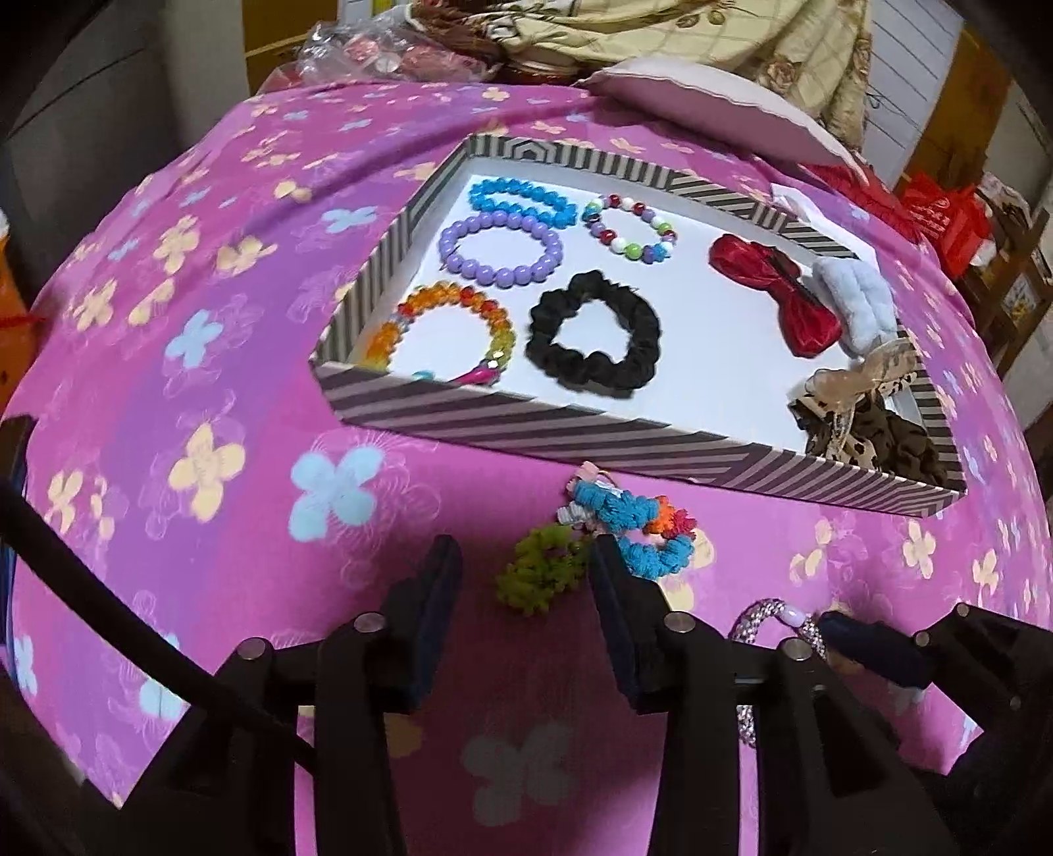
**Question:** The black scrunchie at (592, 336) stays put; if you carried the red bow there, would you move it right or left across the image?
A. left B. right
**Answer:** A.

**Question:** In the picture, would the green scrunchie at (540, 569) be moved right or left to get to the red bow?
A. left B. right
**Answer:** B.

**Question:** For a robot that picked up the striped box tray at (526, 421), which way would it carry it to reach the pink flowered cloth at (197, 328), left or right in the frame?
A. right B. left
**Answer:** B.

